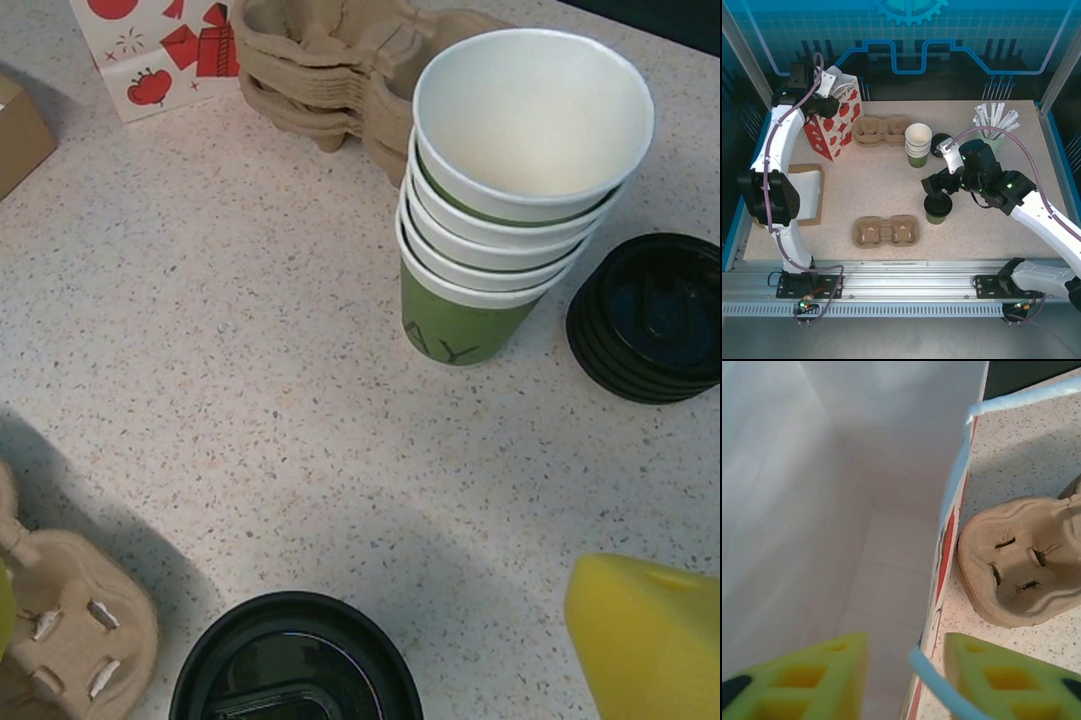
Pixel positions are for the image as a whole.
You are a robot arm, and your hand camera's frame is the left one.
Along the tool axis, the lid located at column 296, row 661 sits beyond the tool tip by 3 in.
